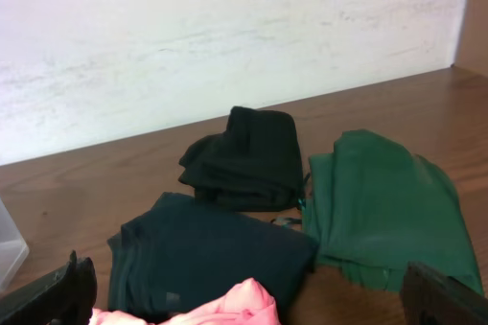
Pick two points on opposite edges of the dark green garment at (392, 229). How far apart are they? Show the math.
Actual size ≈ 13.7 cm
Edges: (391, 289), (395, 143)
Size in pixels = sqrt((395 - 391)^2 + (289 - 143)^2) = 146 px
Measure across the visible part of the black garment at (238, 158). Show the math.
Actual size ≈ 16.0 cm
Edges: (181, 158), (300, 158)
Size in pixels = 300 - 181 = 119 px
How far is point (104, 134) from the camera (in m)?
0.61
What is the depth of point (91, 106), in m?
0.58
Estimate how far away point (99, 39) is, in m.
0.52
